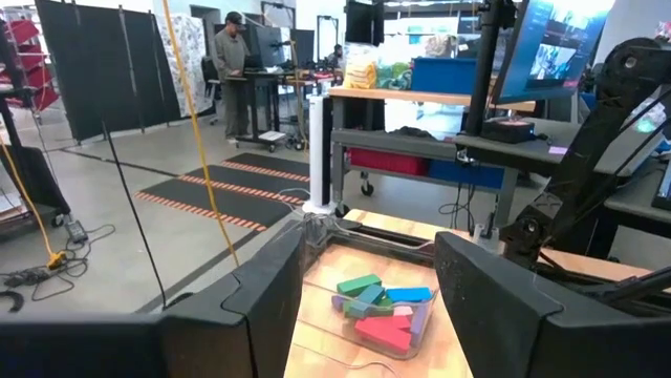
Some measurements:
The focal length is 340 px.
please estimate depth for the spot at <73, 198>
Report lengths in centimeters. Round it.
It's 294 centimeters away.
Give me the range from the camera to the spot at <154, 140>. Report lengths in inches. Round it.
Approximately 191 inches.
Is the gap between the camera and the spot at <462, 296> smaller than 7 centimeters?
No
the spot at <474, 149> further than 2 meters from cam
No
